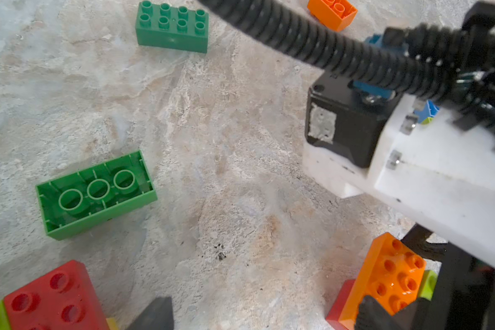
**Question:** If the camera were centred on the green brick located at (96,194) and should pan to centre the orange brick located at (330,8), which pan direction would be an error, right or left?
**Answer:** left

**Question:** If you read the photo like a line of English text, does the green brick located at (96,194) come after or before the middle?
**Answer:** before

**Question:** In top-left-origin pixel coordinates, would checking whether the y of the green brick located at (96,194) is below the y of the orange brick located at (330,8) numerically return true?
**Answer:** no

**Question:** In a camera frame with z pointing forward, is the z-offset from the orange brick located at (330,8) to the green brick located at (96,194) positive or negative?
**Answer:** negative

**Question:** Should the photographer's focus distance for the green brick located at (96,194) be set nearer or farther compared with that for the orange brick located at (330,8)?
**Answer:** nearer

